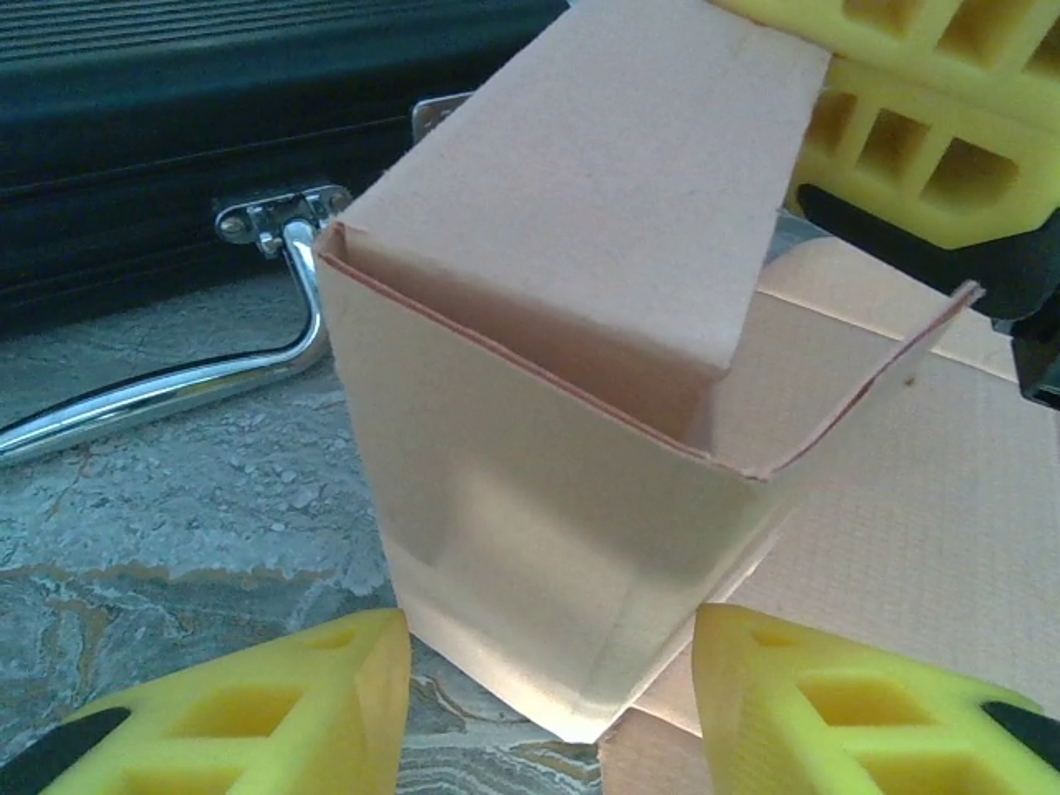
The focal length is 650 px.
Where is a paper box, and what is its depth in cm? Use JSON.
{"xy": [539, 289], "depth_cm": 6.0}
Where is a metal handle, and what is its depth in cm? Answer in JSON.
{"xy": [153, 396], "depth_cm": 15.8}
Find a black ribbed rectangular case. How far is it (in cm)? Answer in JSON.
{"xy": [153, 111], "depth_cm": 14.4}
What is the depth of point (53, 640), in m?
0.13
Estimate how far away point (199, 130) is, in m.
0.15
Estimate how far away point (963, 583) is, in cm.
15.8
